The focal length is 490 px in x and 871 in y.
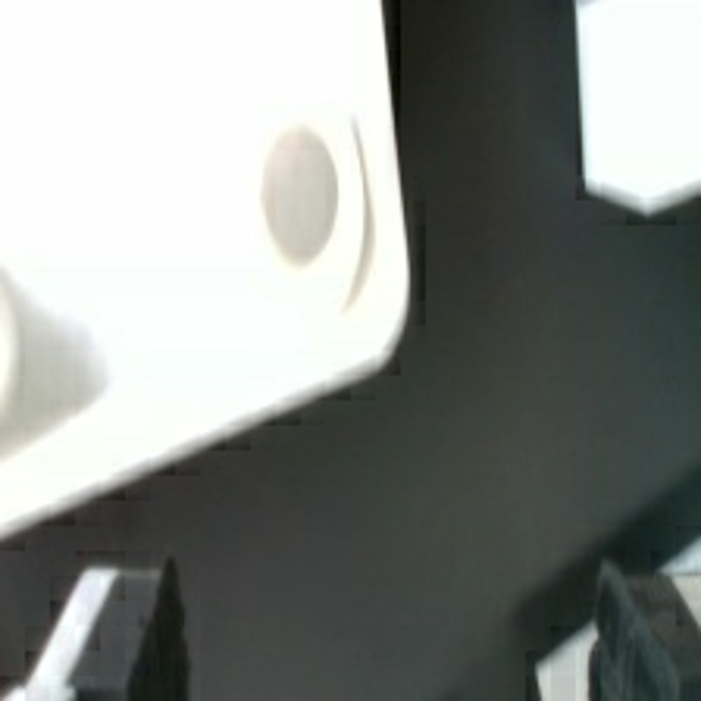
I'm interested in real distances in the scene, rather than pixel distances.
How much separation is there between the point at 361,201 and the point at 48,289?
93 millimetres

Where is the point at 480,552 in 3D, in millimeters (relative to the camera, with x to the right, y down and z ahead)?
(43, 40, 171)

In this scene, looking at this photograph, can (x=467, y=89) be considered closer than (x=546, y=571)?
Yes

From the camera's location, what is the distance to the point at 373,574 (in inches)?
6.62

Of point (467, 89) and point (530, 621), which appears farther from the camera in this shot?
point (530, 621)

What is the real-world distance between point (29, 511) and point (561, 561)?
17.5cm

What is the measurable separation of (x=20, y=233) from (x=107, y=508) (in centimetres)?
5.2

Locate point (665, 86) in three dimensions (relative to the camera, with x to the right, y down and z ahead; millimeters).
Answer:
(77, -36, 123)

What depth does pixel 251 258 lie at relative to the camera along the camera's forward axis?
0.491 feet

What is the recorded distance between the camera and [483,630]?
175 mm

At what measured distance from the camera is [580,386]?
0.17 metres

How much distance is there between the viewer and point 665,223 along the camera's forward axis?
0.16 metres

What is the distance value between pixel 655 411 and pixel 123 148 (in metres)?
0.18

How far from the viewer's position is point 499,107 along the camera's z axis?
5.88 inches

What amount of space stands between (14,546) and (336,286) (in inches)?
4.37

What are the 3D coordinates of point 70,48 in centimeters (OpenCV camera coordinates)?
(-7.9, -4.6, 13.7)

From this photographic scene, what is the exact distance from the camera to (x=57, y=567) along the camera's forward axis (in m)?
0.16

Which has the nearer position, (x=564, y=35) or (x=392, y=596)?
(x=564, y=35)

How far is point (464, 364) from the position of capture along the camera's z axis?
160mm

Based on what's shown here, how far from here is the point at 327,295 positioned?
152mm

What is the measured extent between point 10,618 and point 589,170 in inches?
7.83
